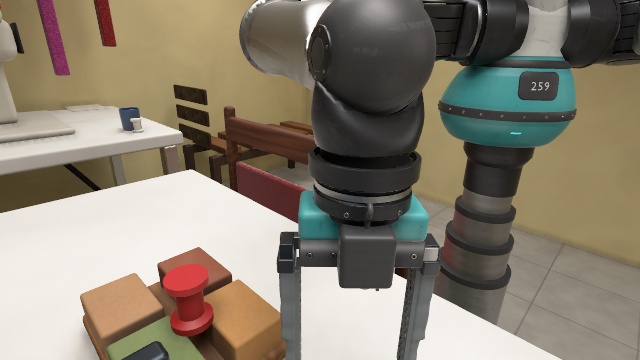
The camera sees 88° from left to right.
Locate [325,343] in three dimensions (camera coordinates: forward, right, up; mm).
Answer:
(406, 7, -201)

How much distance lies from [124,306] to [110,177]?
229.5 cm

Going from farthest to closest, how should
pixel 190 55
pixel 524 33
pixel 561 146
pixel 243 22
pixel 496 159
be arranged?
pixel 190 55 → pixel 561 146 → pixel 496 159 → pixel 524 33 → pixel 243 22

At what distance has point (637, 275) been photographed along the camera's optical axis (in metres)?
1.811

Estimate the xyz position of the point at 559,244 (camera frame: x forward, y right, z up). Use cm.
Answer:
(209.8, 152.3, -41.0)

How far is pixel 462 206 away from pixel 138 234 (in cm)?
65.9

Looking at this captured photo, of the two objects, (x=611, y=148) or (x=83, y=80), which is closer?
(x=611, y=148)

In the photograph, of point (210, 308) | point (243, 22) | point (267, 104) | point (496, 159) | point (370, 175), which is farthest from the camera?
point (267, 104)

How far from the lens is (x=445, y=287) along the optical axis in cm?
74.9

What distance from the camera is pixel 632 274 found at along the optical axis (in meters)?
1.818

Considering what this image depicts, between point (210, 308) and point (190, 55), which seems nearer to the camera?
point (210, 308)

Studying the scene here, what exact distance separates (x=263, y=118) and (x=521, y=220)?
2.260 meters

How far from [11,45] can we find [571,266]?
2910 mm

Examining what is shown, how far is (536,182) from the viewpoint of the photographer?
2.141 m

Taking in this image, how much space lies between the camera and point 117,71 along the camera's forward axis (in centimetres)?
216.9

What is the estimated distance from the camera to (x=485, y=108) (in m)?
0.573

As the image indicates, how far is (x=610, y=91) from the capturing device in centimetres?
178.7

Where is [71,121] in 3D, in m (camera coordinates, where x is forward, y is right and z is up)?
(1.623, -1.222, 0.288)

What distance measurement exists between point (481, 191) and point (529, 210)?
1.895 metres

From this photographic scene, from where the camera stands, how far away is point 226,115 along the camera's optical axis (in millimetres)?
989

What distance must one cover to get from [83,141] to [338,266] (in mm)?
1432

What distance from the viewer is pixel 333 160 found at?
0.620ft
